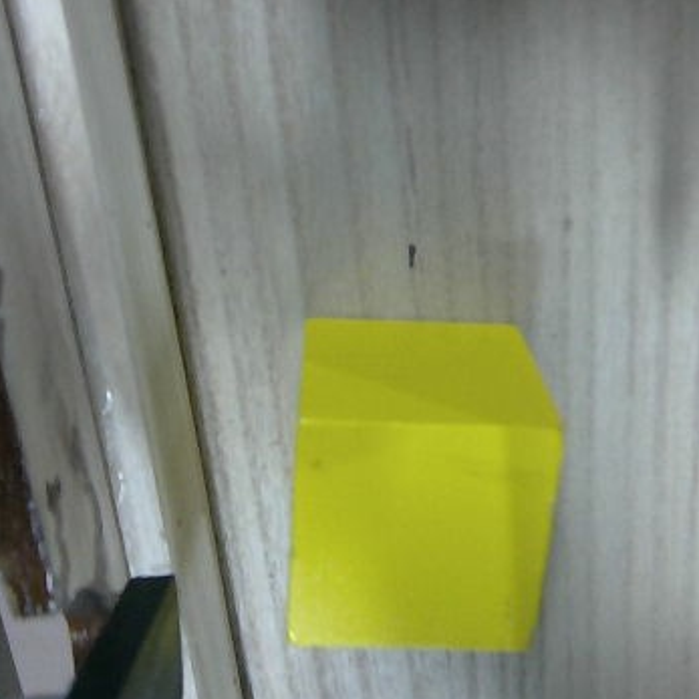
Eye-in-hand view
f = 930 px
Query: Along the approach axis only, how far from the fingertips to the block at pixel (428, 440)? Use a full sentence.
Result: Only counting the approach direction, the block at pixel (428, 440) is forward of the fingertip plane by 1.2 centimeters.
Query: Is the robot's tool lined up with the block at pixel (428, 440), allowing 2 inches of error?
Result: Yep
